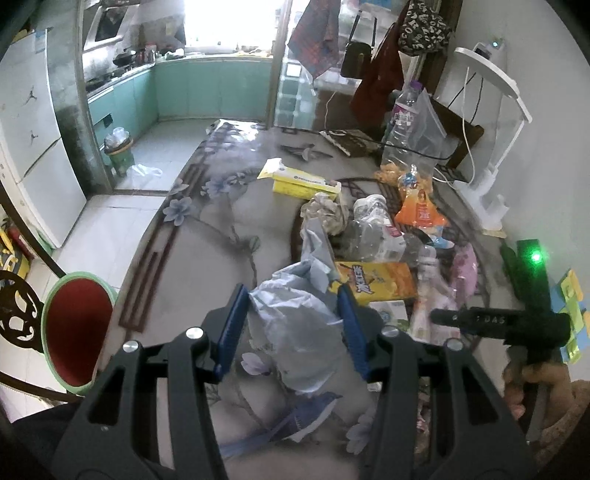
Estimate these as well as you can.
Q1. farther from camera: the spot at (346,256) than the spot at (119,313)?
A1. Yes.

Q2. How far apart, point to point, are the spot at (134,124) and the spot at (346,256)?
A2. ~97.5 inches.

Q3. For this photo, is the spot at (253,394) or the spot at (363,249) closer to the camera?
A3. The spot at (253,394).

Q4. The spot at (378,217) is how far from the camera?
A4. ~13.7 inches.

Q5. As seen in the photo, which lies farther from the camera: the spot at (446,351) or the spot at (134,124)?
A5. The spot at (134,124).

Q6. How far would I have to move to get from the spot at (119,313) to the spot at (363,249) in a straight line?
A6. ~13.7 inches.

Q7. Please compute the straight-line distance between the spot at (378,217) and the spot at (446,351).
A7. ~12.4 inches.

